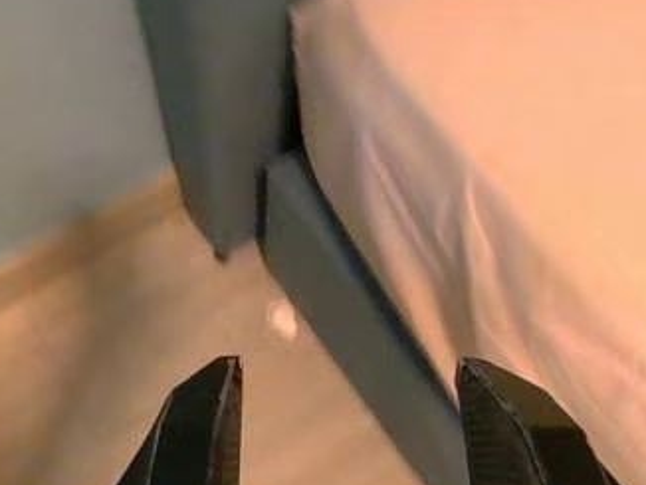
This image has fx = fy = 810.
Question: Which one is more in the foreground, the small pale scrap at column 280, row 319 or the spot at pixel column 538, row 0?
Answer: Should be the spot at pixel column 538, row 0.

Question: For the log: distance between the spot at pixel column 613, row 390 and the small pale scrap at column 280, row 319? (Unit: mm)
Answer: Straight line: 496 mm.

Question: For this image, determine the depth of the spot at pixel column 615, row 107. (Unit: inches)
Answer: Maybe 16.3 in.

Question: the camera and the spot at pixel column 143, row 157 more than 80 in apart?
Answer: nope

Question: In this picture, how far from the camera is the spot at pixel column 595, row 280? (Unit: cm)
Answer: Roughly 36.4 cm.

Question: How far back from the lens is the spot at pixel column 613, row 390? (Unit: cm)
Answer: 34.6 cm from the camera.

